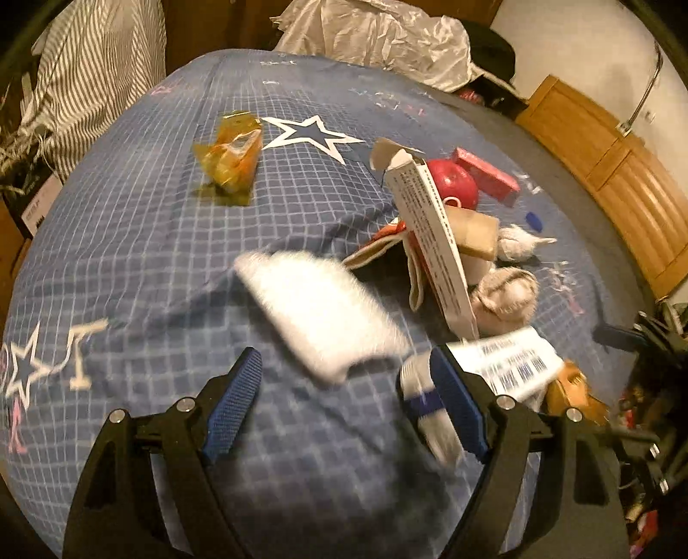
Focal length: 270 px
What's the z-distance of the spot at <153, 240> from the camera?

The depth is 15.0 centimetres.

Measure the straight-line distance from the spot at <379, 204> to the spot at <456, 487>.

Approximately 23.8 centimetres.

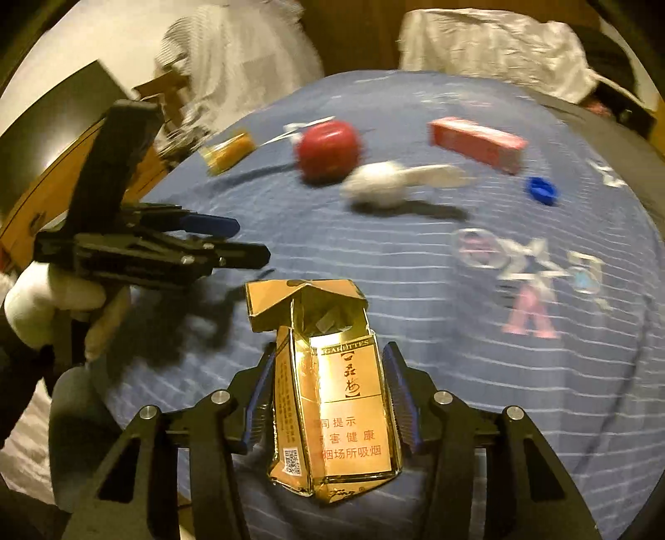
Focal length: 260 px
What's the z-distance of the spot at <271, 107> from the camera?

The depth is 62.3 centimetres.

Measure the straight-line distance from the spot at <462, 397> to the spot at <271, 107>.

Approximately 82.4 centimetres.

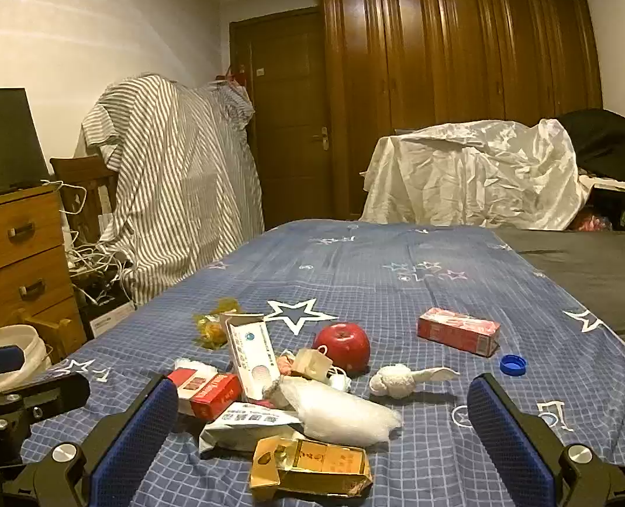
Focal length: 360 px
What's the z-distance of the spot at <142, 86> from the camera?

The depth is 150.7 centimetres.

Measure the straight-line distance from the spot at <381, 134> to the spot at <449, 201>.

Approximately 74.5 centimetres.

